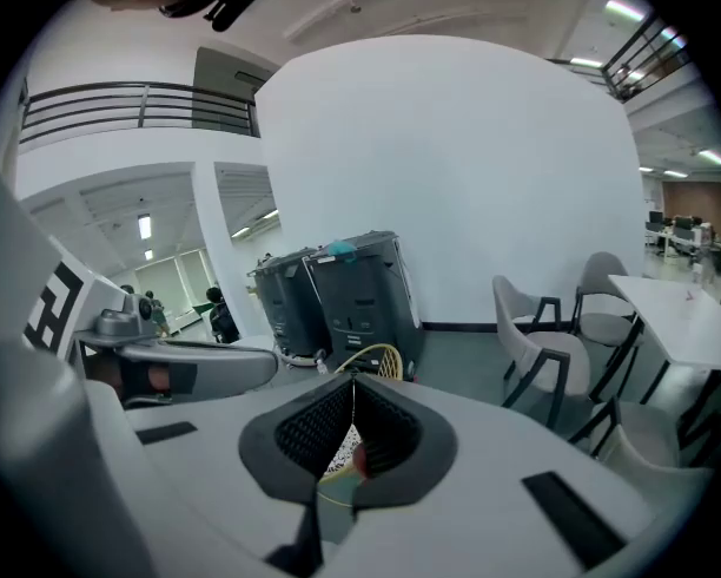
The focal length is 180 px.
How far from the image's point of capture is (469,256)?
4.319 feet

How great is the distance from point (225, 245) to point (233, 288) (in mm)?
459

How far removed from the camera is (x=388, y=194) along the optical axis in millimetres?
1425

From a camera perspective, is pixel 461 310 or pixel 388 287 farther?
pixel 461 310

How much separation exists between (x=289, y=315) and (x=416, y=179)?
5.097ft

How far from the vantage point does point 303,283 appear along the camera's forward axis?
1432mm

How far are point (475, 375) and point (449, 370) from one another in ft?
0.636

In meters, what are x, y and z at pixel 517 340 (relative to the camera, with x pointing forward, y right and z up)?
(0.558, 0.619, -0.202)

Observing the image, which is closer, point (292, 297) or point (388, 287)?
point (388, 287)

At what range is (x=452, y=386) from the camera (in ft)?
3.543

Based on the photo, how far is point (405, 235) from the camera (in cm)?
149.1

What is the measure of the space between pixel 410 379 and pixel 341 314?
0.692 m

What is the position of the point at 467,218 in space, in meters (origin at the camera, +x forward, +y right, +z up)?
(1.226, 0.834, 0.546)

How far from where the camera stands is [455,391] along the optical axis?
104.3 cm

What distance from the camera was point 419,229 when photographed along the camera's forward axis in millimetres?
1420

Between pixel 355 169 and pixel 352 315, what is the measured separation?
4.296 ft

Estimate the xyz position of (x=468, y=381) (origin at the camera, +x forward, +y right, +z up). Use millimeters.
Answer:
(1071, 762, -653)

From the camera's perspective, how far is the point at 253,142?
172.3 cm

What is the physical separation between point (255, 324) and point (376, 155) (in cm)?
212.5

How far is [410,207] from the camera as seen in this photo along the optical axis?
138.9cm
